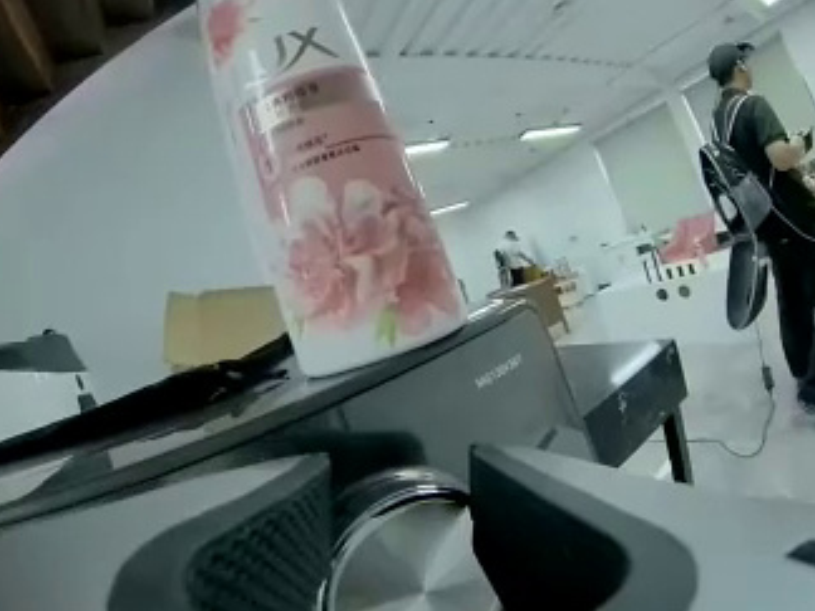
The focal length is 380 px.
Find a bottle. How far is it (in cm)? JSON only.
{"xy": [343, 227], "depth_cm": 13.6}
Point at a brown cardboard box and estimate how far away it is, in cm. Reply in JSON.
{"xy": [210, 325], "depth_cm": 85.3}
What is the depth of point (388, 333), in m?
0.136
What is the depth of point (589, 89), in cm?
417.1
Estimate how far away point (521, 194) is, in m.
6.107
